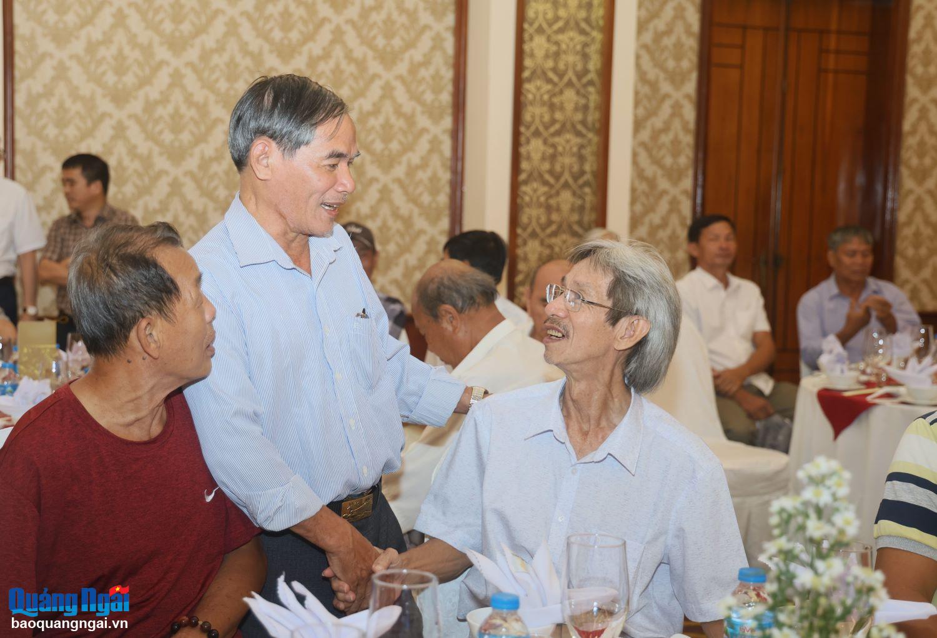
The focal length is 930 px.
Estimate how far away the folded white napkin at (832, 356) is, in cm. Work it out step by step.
Opposite edges: (832, 333), (833, 373)
Actual span: about 19.3 cm
Span in the image = sqrt((833 - 832)^2 + (373 - 333)^2) = 40 px
Depth = focal length * actual span / span in the image = 930 * 19.3 / 40 = 448.7 cm
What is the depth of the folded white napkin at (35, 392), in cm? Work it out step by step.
Opposite edges: (14, 392), (51, 392)
Actual span: about 12.3 cm
Span in the image = 51 - 14 = 37 px
Depth = focal length * actual span / span in the image = 930 * 12.3 / 37 = 309.2 cm
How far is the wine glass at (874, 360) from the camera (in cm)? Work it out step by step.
Opposite edges: (881, 327), (874, 382)
Actual span: about 26.9 cm
Span in the image = sqrt((881 - 874)^2 + (382 - 327)^2) = 55 px
Depth = focal length * actual span / span in the image = 930 * 26.9 / 55 = 454.9 cm
